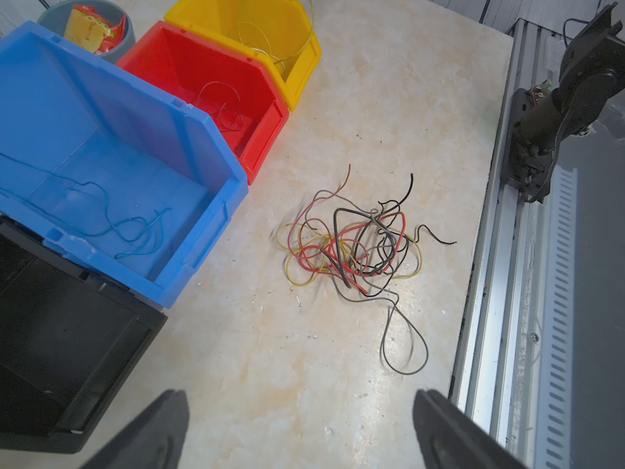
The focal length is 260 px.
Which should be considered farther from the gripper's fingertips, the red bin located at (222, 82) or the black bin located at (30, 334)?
The red bin.
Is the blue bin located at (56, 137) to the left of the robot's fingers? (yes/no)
Yes.
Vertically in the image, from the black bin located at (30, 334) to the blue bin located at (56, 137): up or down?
Up.
